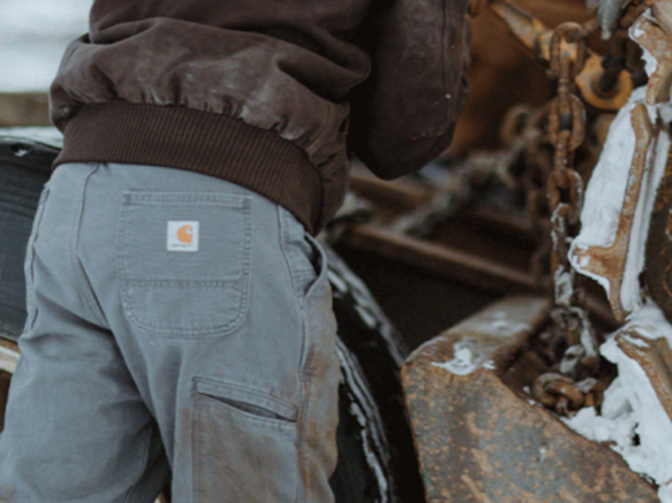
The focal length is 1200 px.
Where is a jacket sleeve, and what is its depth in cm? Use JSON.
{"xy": [419, 55], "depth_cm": 170.3}
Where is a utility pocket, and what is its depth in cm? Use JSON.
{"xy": [244, 472], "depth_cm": 153.5}
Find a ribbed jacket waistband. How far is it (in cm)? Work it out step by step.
Position in the image: (197, 151)
Opposite edges: (70, 121), (321, 183)
Apparent span = sqrt((321 - 70)^2 + (183 - 121)^2) = 259 px
Real span: about 33.9 cm
Distance from the camera = focal length * real span / apparent span = 1200 * 33.9 / 259 = 157.1 cm
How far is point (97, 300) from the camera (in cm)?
157.1
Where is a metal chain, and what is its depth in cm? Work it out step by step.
Position in the image: (562, 229)
Opposite edges: (564, 24), (567, 412)
Apparent span = sqrt((567 - 564)^2 + (412 - 24)^2) = 388 px
Real span: about 56.5 cm
Distance from the camera = focal length * real span / apparent span = 1200 * 56.5 / 388 = 174.7 cm
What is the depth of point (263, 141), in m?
1.590
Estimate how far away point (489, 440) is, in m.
1.673
